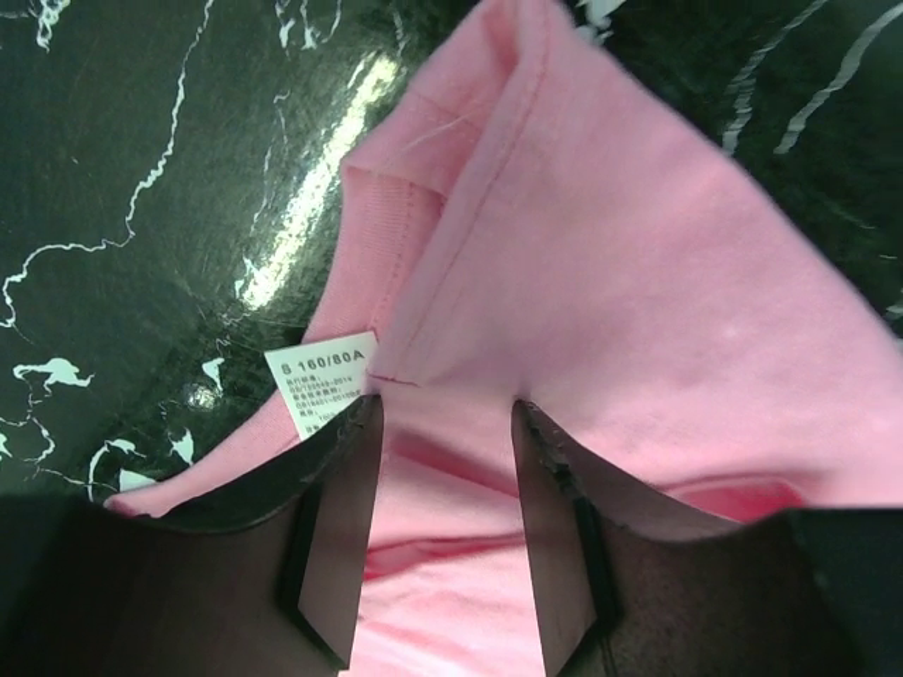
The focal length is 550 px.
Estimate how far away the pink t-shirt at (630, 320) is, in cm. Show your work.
Actual size ≈ 12.0 cm
Edge pixels: (377, 356), (852, 290)
Size in the image = √((852 − 377)² + (356 − 290)²) = 480 px
Depth = focal length × actual size ÷ size in the image = 550 × 12.0 ÷ 480 = 13.8 cm
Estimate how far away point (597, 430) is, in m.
0.16
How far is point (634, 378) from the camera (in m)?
0.15
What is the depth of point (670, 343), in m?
0.14
